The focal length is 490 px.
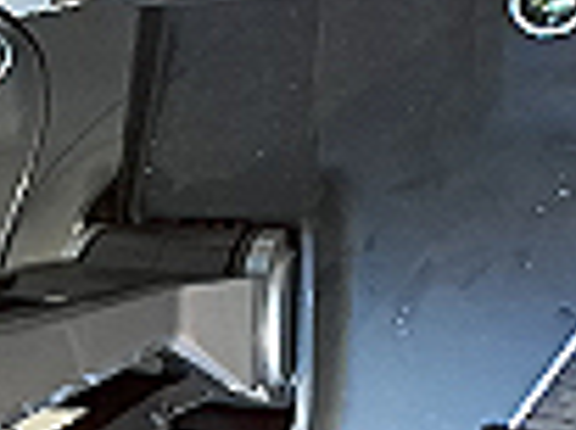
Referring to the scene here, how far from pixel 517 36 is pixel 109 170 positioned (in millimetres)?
377

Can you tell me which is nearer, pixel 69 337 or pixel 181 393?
pixel 69 337

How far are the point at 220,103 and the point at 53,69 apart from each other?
189 millimetres

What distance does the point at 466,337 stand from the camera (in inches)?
14.92

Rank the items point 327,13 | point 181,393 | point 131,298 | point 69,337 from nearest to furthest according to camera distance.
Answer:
point 69,337
point 131,298
point 181,393
point 327,13

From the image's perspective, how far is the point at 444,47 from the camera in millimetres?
411

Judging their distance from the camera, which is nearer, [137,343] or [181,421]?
[137,343]

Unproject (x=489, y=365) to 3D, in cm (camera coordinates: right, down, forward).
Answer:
(14.8, 11.1, 37.3)

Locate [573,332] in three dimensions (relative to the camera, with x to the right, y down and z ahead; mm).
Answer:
(203, 84, 365)

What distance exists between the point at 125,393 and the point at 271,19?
39.1 centimetres

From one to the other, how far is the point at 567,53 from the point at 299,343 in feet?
0.996

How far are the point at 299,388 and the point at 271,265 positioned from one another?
0.352ft

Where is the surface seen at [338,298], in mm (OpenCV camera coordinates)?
(40, 68, 402)

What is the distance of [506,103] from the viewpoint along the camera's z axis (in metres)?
0.395

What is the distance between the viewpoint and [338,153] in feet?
1.377

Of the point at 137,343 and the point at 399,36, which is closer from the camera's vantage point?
the point at 137,343

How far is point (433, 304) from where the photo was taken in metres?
0.387

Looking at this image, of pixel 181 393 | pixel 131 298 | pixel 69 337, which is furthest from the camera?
pixel 181 393

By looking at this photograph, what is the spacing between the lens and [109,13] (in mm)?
494

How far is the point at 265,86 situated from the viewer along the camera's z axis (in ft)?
1.575

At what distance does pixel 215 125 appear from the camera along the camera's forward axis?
483mm

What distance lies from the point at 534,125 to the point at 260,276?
0.793 feet

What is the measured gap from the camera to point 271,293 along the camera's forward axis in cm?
33.5
